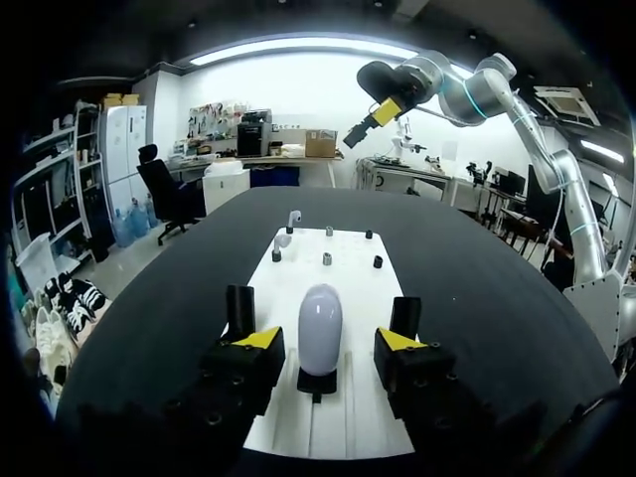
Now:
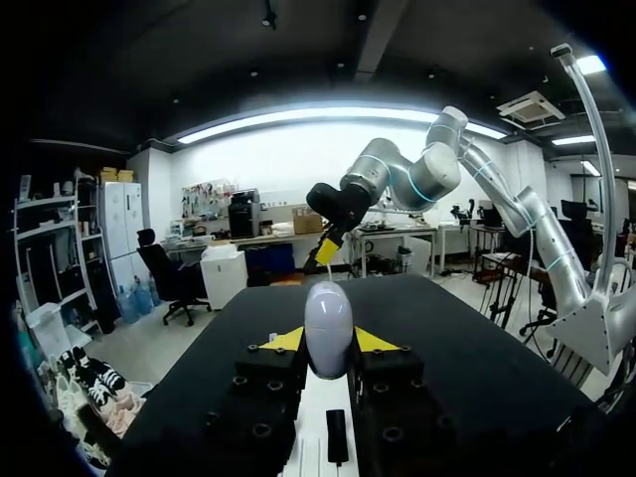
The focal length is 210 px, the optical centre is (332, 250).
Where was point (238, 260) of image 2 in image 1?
[242, 177]
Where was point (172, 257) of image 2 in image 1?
[173, 176]
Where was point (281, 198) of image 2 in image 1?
[294, 121]
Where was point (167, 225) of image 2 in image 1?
[171, 145]
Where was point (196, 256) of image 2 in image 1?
[198, 174]
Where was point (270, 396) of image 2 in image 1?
on the gripper
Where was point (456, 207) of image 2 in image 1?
[473, 164]
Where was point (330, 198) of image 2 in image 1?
[388, 74]
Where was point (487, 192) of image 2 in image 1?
[524, 141]
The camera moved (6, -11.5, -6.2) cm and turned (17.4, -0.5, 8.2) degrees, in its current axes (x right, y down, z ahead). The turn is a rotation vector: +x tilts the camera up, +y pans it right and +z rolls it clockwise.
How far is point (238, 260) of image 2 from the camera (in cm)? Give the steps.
Match in image 1: (242, 177)
Lens distortion: too large to triangulate
Estimated depth ≈ 212.5 cm
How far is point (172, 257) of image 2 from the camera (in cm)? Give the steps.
Match in image 1: (173, 176)
Lens distortion: too large to triangulate
Estimated depth ≈ 297.5 cm
